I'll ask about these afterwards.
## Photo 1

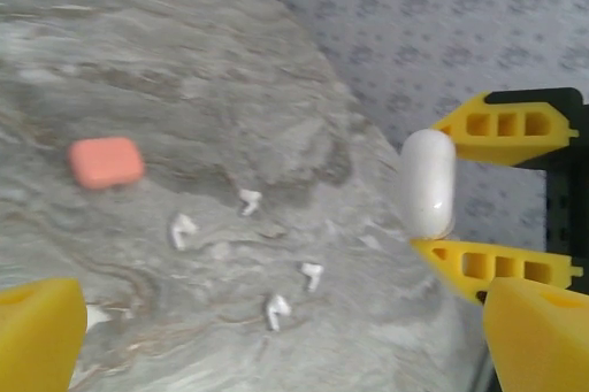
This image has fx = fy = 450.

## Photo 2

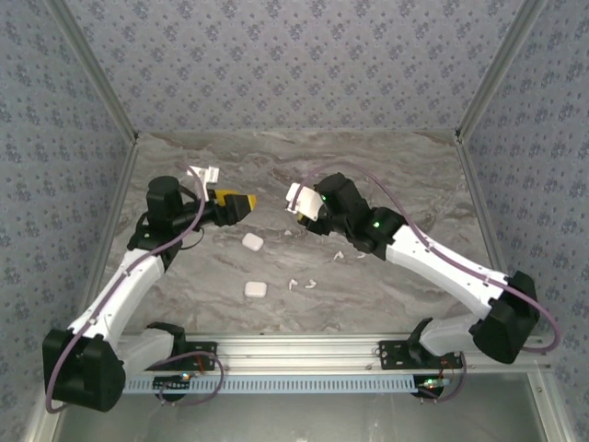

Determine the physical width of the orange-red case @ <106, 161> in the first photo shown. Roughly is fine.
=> Approximately 58 mm
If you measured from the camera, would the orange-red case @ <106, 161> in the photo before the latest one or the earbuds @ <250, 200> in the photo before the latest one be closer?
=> The orange-red case
